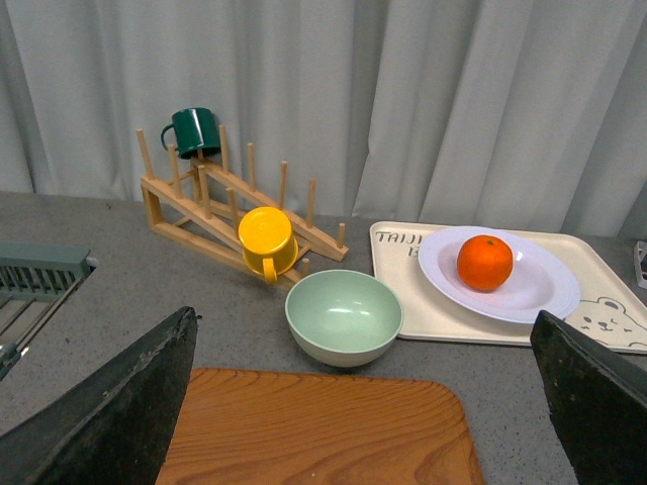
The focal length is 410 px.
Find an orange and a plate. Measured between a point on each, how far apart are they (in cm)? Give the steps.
Orange: pixel (483, 263), depth ≈ 54.9 cm
Plate: pixel (542, 283), depth ≈ 60.9 cm
Gap across the image ≈ 11.9 cm
Depth gap = 60.9 − 54.9 = 6.0 cm
Straight-line distance = √(gap across the image² + depth gap²) = √(11.9² + 6.0²) = 13.3 cm
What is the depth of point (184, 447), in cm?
36.5
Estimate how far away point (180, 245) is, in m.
0.659
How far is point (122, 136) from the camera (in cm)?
71.5
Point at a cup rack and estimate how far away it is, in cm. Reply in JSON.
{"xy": [160, 189], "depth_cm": 61.1}
